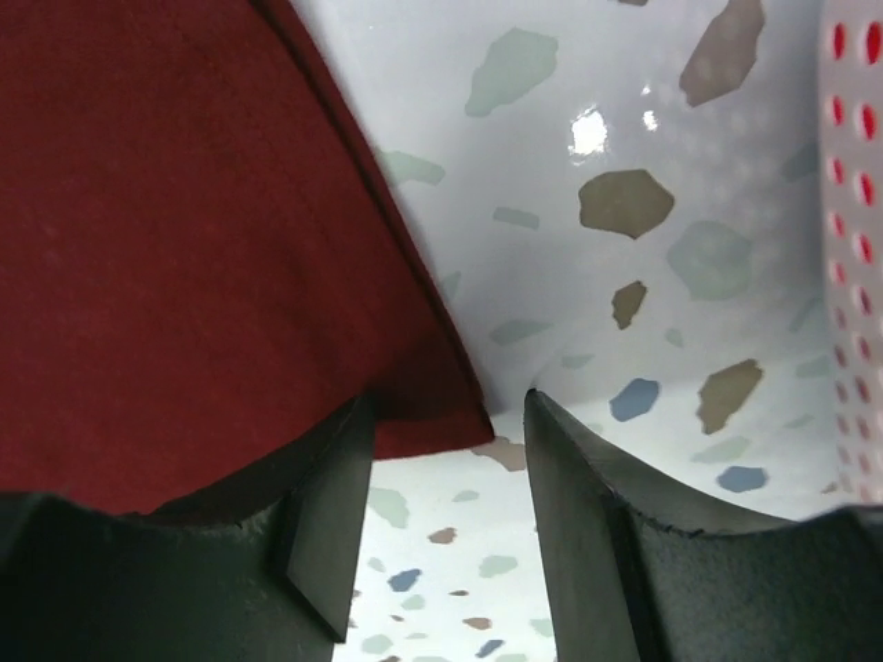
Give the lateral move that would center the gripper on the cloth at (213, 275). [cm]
left 5.6cm
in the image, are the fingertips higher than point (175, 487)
yes
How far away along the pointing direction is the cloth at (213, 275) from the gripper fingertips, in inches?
0.5in
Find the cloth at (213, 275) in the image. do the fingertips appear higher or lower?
lower
